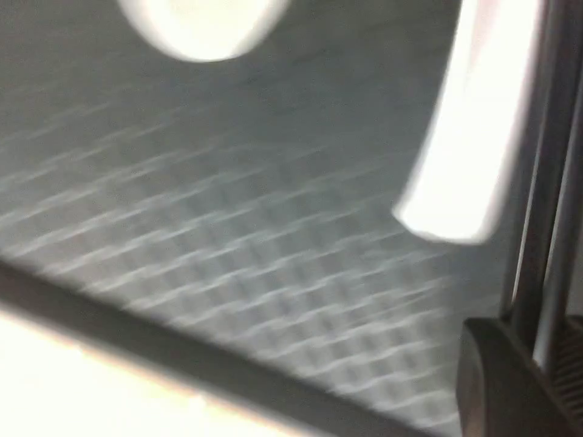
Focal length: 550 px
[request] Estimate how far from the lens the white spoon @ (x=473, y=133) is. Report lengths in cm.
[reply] 14.0 centimetres.
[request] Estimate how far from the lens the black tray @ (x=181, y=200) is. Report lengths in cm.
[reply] 16.3 centimetres.
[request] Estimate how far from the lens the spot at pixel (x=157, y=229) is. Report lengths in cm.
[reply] 16.9 centimetres.
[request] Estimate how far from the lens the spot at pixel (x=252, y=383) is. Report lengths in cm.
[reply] 18.9 centimetres.
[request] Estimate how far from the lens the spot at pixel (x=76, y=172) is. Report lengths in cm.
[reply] 16.4 centimetres.
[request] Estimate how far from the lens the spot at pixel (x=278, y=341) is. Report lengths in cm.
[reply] 18.1 centimetres.
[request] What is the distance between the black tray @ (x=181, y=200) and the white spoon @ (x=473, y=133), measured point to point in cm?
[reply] 8.4 centimetres.
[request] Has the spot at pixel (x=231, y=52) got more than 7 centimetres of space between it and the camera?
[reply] Yes.
